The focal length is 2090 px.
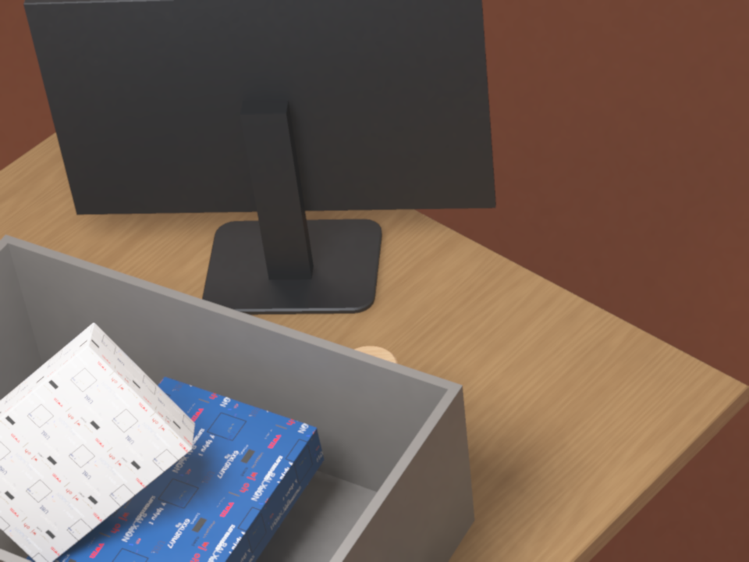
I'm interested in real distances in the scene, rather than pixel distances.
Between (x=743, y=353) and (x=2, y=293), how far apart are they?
4.938ft

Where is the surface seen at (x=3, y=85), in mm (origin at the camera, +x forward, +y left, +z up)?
(4252, 754, 397)

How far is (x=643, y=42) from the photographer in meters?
4.162

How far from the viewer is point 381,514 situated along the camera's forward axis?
2.103m

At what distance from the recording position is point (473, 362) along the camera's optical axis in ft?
8.307

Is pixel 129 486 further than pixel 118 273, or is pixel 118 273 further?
pixel 118 273

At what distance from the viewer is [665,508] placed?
3292 millimetres

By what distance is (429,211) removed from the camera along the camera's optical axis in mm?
3854

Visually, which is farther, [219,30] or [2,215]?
[2,215]

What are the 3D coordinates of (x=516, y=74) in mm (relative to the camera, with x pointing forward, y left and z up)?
(4124, -279, 407)

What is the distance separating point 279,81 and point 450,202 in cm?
27.1

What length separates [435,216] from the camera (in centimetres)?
384.2

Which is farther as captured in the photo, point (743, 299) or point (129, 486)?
point (743, 299)

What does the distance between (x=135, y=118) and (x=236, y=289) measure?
268mm

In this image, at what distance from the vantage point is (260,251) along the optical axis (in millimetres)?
2697

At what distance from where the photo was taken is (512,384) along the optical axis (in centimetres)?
250.0

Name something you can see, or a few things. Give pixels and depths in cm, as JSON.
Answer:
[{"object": "monitor", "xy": [271, 127], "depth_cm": 248.2}]

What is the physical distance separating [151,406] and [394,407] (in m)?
0.280
